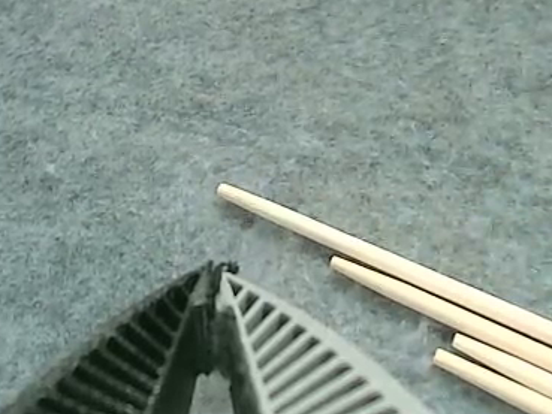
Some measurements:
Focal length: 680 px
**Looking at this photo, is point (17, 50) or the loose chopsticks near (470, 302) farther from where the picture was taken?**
The farther one is point (17, 50).

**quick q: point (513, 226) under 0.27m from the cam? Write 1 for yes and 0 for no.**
1

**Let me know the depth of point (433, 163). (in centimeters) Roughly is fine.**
Depth: 22cm.

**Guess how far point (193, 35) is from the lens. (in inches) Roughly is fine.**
Around 10in.

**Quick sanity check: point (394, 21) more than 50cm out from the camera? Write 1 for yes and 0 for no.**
0

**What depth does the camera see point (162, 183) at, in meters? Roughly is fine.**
I'd say 0.22m.

